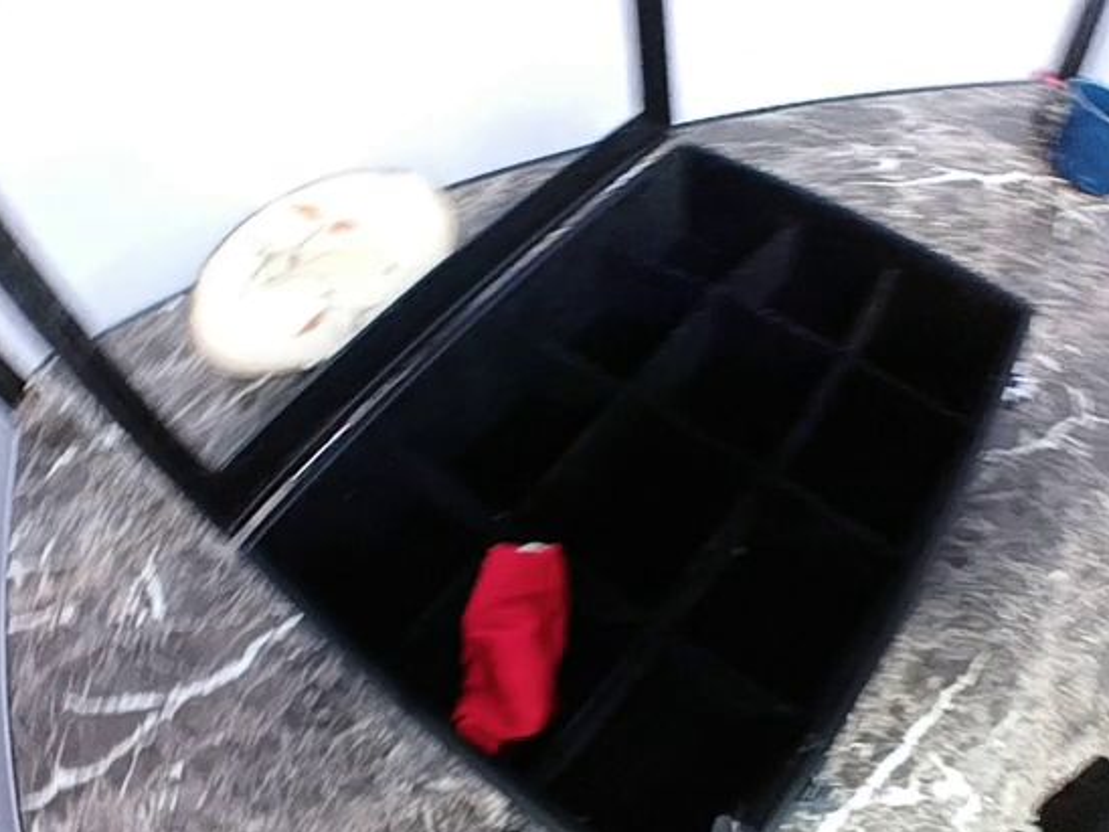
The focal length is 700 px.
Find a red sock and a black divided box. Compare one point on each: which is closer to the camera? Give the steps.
Red sock: at (517, 612), depth ~ 27.7 cm
Black divided box: at (729, 395), depth ~ 34.9 cm
Depths: 27.7 < 34.9
Closer to the camera: red sock
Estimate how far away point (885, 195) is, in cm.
49.0
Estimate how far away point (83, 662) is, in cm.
32.2
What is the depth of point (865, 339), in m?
0.406
